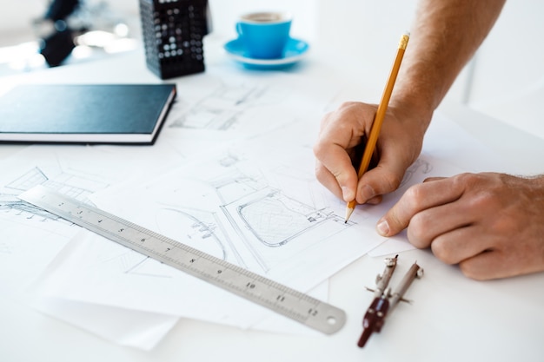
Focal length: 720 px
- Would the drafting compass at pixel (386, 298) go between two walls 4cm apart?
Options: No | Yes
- Yes
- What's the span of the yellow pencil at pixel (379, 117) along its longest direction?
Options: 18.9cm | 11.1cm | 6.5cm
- 18.9cm
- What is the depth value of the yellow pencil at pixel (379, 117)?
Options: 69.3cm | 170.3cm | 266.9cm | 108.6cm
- 69.3cm
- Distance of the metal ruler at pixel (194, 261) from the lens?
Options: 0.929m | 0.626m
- 0.626m
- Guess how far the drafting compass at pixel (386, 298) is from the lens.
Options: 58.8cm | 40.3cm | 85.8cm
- 58.8cm
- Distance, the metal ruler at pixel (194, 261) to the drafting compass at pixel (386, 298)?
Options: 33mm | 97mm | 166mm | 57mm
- 166mm
